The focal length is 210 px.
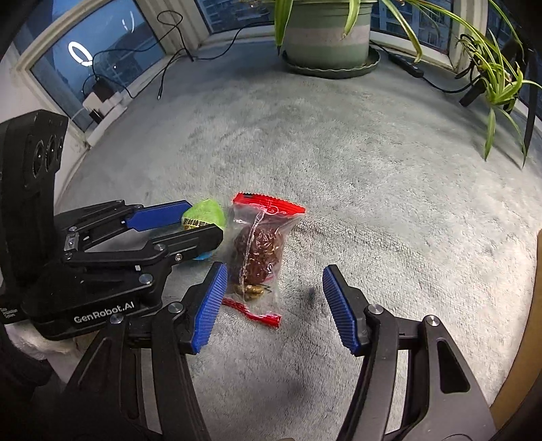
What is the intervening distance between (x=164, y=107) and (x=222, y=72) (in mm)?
122

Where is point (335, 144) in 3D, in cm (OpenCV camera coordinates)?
(5.9, -6.4, 17.7)

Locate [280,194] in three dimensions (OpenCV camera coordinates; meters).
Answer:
(0.007, -0.017, 0.169)

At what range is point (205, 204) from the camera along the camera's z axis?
0.544ft

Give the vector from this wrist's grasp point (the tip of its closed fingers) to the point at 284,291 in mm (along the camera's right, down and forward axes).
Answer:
(8, 15, 6)

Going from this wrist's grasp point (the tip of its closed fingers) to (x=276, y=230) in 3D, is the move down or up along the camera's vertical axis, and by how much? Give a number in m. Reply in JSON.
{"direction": "up", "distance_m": 0.027}

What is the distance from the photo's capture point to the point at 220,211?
0.162 m

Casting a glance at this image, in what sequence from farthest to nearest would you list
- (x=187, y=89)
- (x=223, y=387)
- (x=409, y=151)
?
(x=187, y=89), (x=409, y=151), (x=223, y=387)

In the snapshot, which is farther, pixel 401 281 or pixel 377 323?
pixel 401 281

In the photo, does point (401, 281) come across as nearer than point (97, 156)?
Yes

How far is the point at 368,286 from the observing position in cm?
12.3

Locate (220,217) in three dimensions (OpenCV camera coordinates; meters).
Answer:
(-0.040, 0.002, 0.159)

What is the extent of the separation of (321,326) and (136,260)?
117 mm

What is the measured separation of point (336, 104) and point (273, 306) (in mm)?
209

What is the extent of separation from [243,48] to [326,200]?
1.388 ft

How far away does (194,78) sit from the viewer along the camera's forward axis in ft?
1.086

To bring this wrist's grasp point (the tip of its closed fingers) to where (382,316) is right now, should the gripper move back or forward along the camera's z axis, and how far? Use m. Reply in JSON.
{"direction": "back", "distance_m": 0.061}

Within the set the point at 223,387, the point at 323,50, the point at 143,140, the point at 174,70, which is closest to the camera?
the point at 223,387

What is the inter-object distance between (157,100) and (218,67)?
14.2 cm

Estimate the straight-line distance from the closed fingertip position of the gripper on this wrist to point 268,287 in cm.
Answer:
1.7

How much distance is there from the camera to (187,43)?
43.8 cm

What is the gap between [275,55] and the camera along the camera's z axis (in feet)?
0.965

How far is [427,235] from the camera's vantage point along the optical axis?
124mm

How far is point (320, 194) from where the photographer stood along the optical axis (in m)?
0.160

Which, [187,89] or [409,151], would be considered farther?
[187,89]

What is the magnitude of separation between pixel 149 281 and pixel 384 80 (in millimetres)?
319

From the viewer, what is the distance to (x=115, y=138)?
32.1 cm
